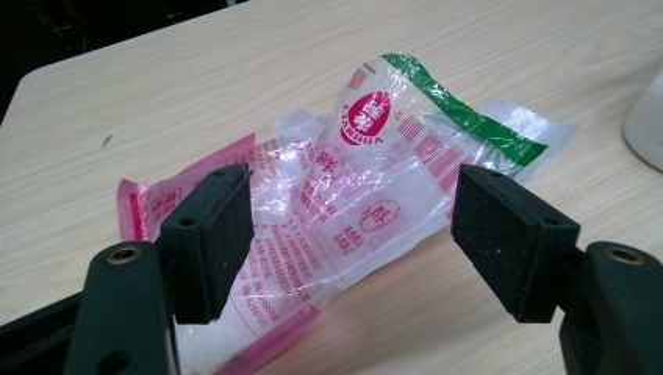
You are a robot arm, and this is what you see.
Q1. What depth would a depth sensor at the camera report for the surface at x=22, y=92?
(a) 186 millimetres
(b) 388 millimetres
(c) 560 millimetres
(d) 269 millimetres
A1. (b)

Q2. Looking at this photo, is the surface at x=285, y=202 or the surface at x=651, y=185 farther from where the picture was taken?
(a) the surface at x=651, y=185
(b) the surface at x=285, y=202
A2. (a)

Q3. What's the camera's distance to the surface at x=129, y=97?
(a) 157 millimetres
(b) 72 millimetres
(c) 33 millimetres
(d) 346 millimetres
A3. (d)

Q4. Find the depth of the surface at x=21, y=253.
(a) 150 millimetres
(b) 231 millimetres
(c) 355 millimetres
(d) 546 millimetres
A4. (b)

